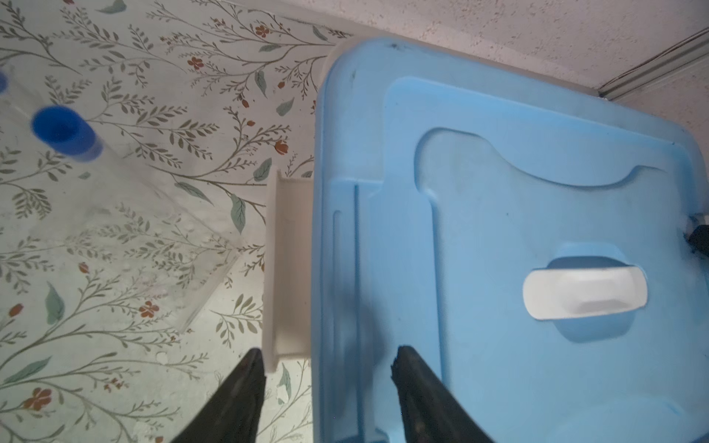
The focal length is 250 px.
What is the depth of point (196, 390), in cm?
22.9
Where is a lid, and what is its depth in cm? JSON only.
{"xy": [486, 176], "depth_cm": 13.6}
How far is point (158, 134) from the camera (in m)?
0.257
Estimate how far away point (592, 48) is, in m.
0.476
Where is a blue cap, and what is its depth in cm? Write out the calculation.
Pixel: (60, 126)
Opposite edges: (56, 150), (80, 116)
Span in the image = √((80 - 56)² + (150 - 116)²) = 42 px
True span ≈ 1.6 cm
Distance = focal length · true span / span in the image = 250 · 1.6 / 42 = 9.5 cm
